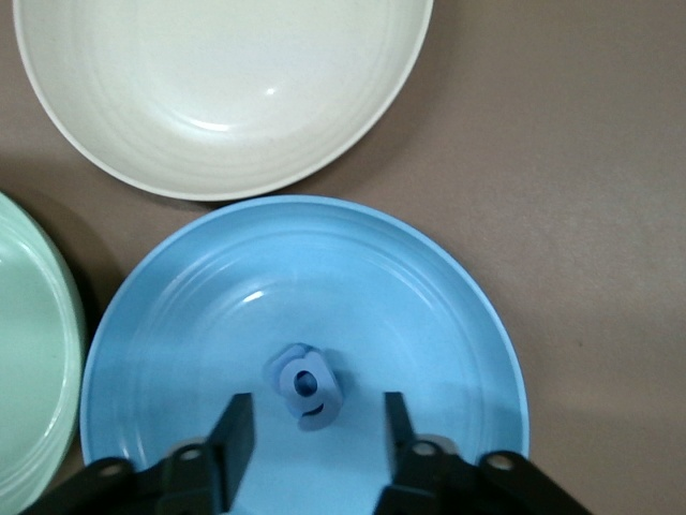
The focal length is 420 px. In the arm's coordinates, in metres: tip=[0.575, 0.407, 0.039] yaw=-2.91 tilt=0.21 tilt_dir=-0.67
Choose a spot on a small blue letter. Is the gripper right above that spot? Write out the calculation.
Small blue letter: pixel (307, 386)
Where the gripper would land: (327, 394)
Error right in the picture ≈ -0.011 m
Error up in the picture ≈ 0.002 m
Picture right, in the arm's axes = (cos(yaw), sin(yaw)) = (cos(-2.91), sin(-2.91)) = (-0.973, -0.230)
Picture up, in the arm's axes = (-sin(yaw), cos(yaw)) = (0.230, -0.973)
Move = error right × picture right + error up × picture up = -0.011 × (-0.973, -0.230) + 0.002 × (0.230, -0.973) = (0.011, 0.001) m
Target = tip + move = (0.575, 0.407) + (0.011, 0.001) = (0.586, 0.408) m
Length of the move = √(0.011² + 0.001²) = 0.011 m
Lined up (within 0.02 m)? 0.011 < 0.02, so yes
